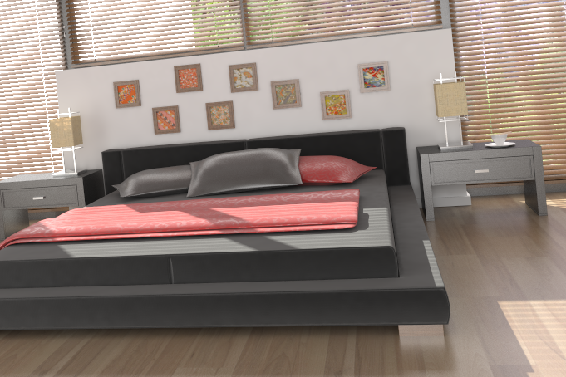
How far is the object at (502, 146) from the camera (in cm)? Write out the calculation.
Edges: (484, 145), (515, 144)
True size ≈ 19.1 cm
Size in pixels = √((515 − 484)² + (145 − 144)²) = 31 px
Focal length ≈ 740 px
Depth = focal length × true size ÷ size in pixels = 740 × 19.1 ÷ 31 = 455.9 cm
